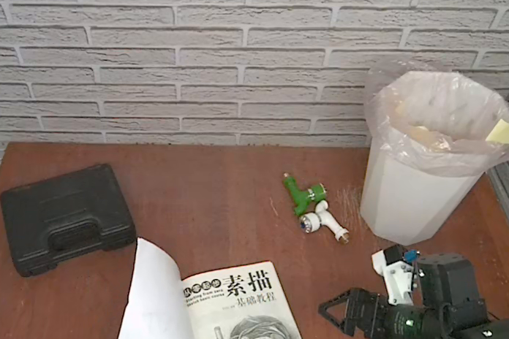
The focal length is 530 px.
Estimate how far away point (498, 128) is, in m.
0.88
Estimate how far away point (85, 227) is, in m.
1.02
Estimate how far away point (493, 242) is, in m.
1.07
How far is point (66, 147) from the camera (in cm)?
123.8
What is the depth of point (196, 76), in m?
1.12
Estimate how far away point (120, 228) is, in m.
1.01
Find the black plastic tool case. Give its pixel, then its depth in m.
(50, 223), 1.021 m
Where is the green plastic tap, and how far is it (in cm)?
(306, 201), 111.7 cm
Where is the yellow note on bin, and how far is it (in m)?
(506, 134), 0.878 m
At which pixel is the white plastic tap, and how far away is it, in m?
(322, 216), 1.083 m
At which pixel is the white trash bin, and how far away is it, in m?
(427, 156), 0.843 m
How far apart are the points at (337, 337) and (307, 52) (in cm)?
56.0
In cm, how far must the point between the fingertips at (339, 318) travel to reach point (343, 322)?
9.4
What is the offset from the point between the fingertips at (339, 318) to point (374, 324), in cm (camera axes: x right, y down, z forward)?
2.1, -1.5, -10.7
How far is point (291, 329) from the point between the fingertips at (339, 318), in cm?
12.3
